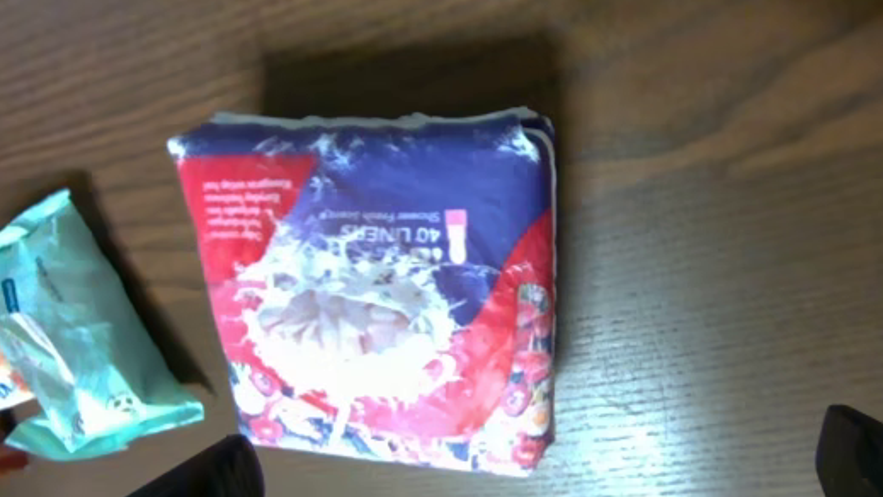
Operator: Looking at a see-through print of this image from the printed side, is the green wipes pack to the left or right of the packet seen at column 375, row 222?
[1] left
[2] right
Robot: [1] left
Operator: If one arm comes in from the left edge of the photo and another from the right, which arm is nearer to the green wipes pack, right or left?
[1] right
[2] left
Robot: [2] left
Operator: Ranked by vertical place in the image, with rank 1 nearest the top edge, which of the packet seen at column 375, row 222 or the green wipes pack has the lower-numbered rank?
[1] the green wipes pack
[2] the packet
Robot: [2] the packet
Operator: If the picture were flipped upside down, would the packet seen at column 375, row 222 be below the green wipes pack?
[1] no
[2] yes
Robot: [2] yes
